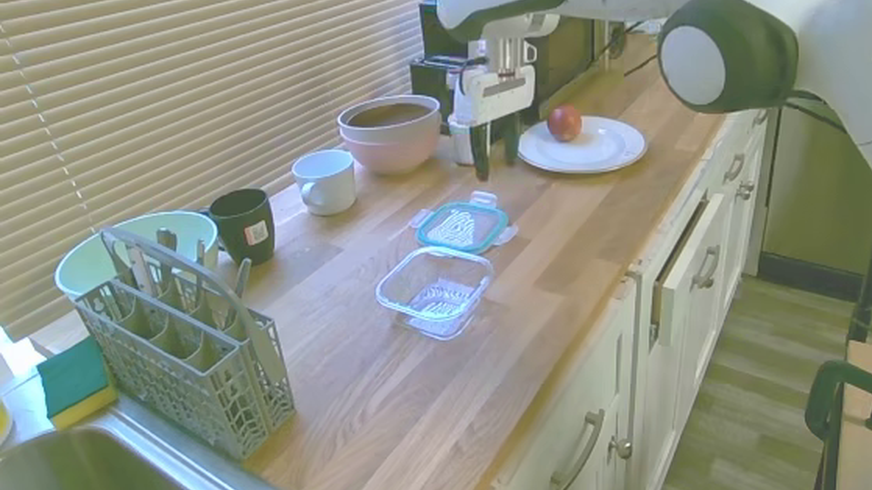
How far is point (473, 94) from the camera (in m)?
0.90
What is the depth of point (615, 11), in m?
0.66
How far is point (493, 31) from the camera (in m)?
0.82
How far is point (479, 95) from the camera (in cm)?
91.4
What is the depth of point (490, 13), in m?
0.75
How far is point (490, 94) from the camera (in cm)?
93.9
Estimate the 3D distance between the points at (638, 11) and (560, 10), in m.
0.09
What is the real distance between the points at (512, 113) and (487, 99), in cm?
10.2
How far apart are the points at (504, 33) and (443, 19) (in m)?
0.08
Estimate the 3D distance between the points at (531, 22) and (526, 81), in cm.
20.4
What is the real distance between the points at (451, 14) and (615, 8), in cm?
23.7
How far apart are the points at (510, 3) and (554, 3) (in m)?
0.06
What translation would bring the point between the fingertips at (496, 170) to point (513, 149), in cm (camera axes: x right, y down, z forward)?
2.9, -3.6, 1.9
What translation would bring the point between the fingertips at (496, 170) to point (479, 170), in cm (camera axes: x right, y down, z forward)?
-2.7, -0.1, -4.4
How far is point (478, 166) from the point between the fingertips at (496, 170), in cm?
5.5
